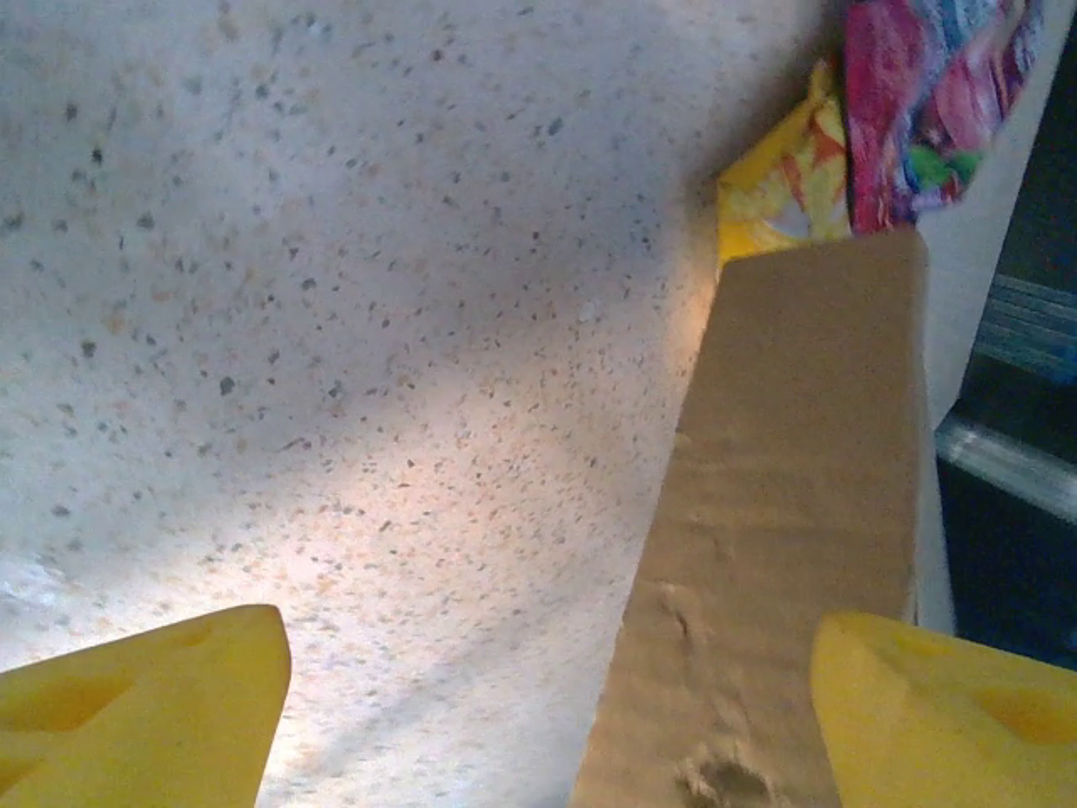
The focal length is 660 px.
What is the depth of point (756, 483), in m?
0.143
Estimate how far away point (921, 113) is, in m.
0.249
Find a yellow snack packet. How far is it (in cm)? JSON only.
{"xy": [783, 201], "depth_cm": 23.0}
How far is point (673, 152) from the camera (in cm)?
21.2
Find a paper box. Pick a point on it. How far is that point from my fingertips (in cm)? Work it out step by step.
Where the fingertips would meet: pixel (547, 643), depth ≈ 9.3 cm
Paper box: pixel (798, 487), depth ≈ 13.7 cm
Forward = object depth − fingertip depth = 13.7 − 9.3 = 4.4 cm
Right of the fingertips ≈ 5.3 cm
Down from the fingertips ≈ -1.7 cm
Straight-line distance = √(forward² + right² + down²) = √(4.4² + 5.3² + (-1.7)²) = 7.1 cm
